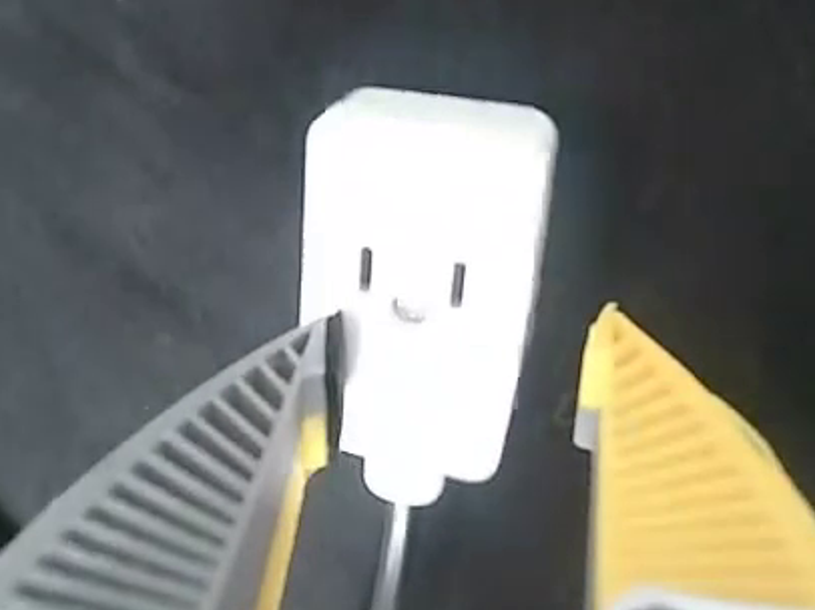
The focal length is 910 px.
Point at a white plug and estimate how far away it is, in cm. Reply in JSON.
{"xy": [426, 187], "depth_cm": 11.4}
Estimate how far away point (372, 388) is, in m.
0.12
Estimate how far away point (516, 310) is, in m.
0.12
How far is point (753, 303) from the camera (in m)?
0.14
